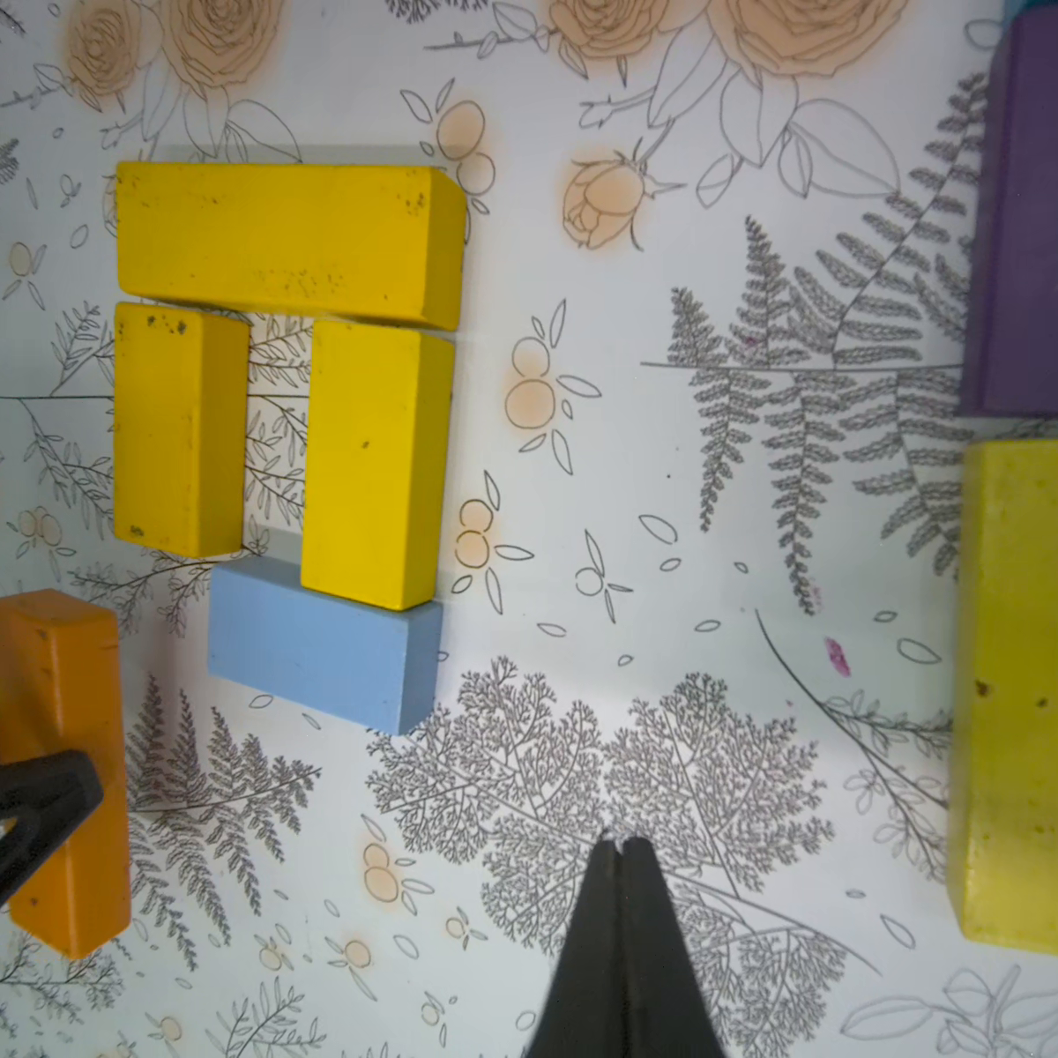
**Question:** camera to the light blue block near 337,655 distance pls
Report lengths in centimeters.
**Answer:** The depth is 14.6 cm.

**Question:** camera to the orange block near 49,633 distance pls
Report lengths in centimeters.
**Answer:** The depth is 13.8 cm.

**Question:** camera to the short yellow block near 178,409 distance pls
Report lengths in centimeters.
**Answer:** The depth is 15.3 cm.

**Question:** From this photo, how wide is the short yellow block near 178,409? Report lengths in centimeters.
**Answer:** Maybe 3.3 cm.

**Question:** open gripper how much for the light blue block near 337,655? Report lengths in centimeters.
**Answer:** Maybe 2.8 cm.

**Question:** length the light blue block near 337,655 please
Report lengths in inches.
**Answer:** Probably 2.4 in.

